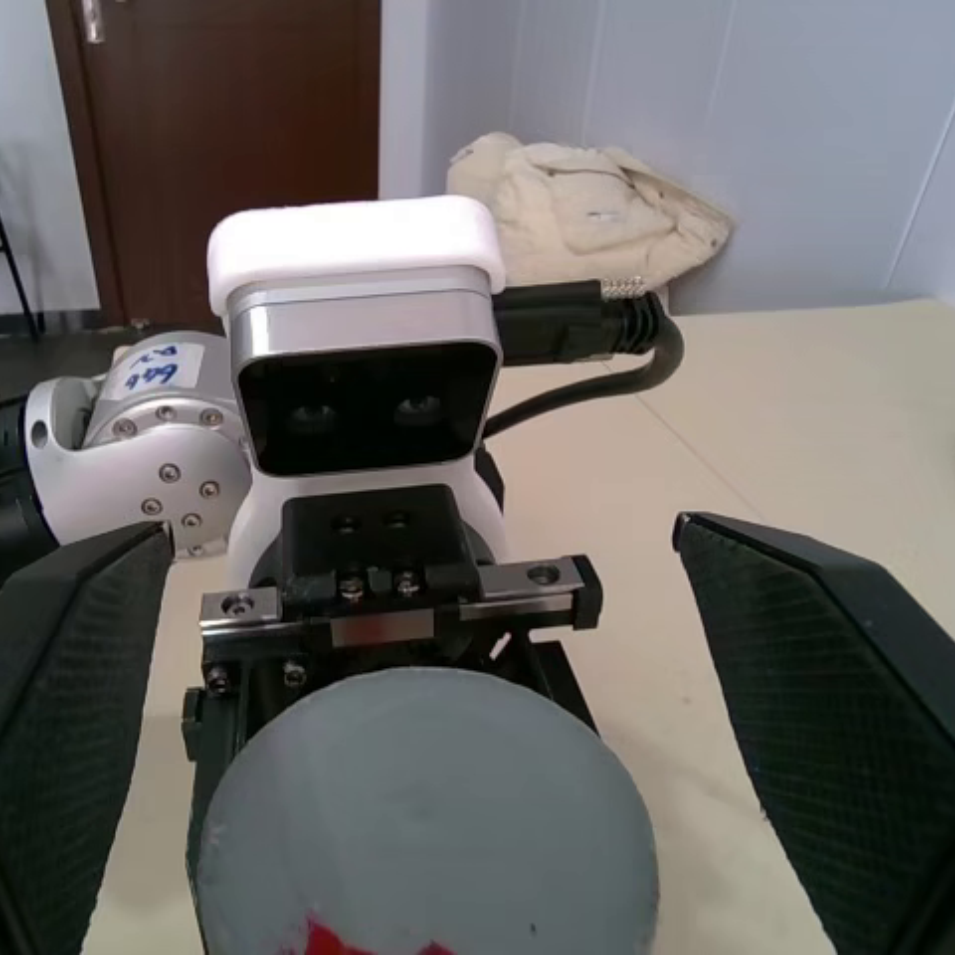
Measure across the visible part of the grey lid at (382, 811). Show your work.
Real size: about 5.0 cm
Endpoints: (209, 811), (645, 811)
Apparent size = 645 - 209 = 436 px
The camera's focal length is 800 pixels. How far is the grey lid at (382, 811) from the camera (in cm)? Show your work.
Distance = focal length * real size / apparent size = 800 * 5.0 / 436 = 9.2 cm
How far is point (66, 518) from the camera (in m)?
0.215
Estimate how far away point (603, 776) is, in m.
0.092
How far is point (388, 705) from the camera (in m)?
0.096
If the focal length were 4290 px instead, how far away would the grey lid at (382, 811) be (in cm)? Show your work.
Distance = focal length * real size / apparent size = 4290 * 5.0 / 436 = 49.2 cm
